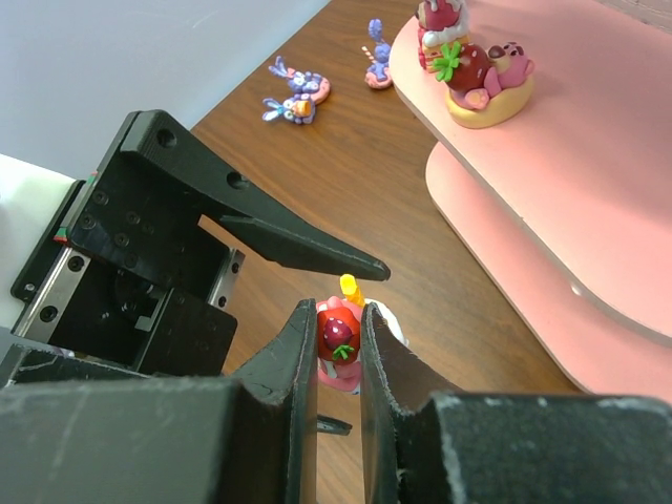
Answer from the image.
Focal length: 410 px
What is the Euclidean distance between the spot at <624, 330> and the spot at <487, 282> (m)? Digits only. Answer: 0.132
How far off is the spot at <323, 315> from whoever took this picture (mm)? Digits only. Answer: 151
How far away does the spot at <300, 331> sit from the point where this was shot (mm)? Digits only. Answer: 109
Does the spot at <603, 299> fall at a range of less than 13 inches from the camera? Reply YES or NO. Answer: YES
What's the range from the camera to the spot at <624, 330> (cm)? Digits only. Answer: 35.2
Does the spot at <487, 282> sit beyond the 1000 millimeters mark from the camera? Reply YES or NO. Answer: NO
